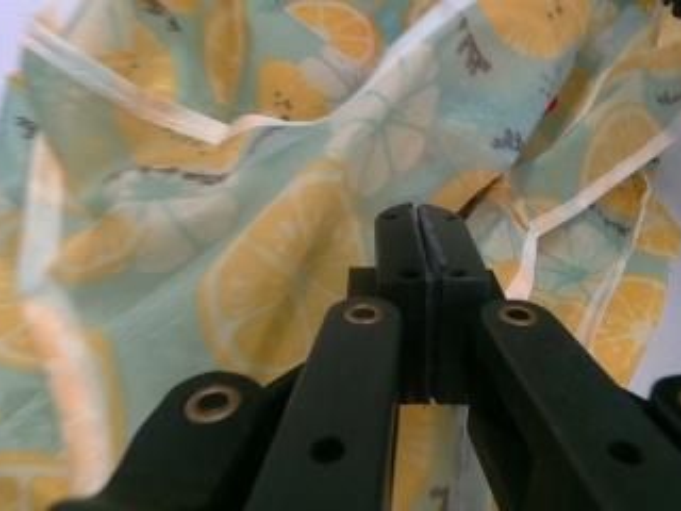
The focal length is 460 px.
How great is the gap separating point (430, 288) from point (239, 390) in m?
0.036

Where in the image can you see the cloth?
(252,213)

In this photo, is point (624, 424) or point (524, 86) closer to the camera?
point (624, 424)

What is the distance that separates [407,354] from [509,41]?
11.2 cm

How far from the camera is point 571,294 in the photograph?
16.3 cm

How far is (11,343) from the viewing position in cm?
12.6

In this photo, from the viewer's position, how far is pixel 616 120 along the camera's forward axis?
174mm

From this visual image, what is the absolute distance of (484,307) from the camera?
7.5 centimetres

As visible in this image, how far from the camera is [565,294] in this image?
0.537 feet

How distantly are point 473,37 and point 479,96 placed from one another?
18 mm

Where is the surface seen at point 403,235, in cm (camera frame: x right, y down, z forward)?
(1.3, -0.4, 9.6)

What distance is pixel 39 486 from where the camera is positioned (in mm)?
117

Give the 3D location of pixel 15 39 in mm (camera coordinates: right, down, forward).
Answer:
(-144, -96, 219)

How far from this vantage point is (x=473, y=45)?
0.431 feet

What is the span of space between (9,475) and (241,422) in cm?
9.5

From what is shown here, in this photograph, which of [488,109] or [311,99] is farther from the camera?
[311,99]

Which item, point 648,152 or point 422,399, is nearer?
point 422,399

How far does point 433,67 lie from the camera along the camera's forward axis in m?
0.127
